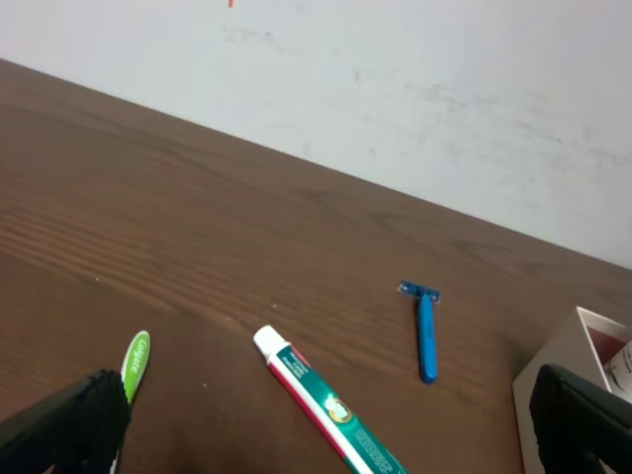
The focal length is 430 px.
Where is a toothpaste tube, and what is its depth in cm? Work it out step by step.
Location: (356, 443)
Edges: (313, 419), (338, 396)
Size in pixels = sqrt((338 - 313)^2 + (419 - 396)^2) = 34 px
Physical size: about 2.1 cm
Depth = focal length * physical size / size in pixels = 430 * 2.1 / 34 = 26.6 cm
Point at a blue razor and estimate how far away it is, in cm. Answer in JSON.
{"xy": [428, 296], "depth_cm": 39.3}
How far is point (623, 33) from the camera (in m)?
0.484
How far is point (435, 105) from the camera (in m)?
0.554
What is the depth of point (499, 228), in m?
0.617
